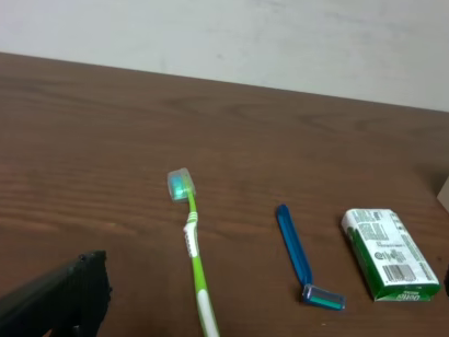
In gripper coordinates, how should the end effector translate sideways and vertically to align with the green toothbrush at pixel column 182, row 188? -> 86 mm to the left and 121 mm down
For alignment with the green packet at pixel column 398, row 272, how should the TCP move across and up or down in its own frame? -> 104 mm to the right and 151 mm down
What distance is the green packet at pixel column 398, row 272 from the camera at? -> ~289 mm
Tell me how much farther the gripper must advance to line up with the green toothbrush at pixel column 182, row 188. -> ~219 mm
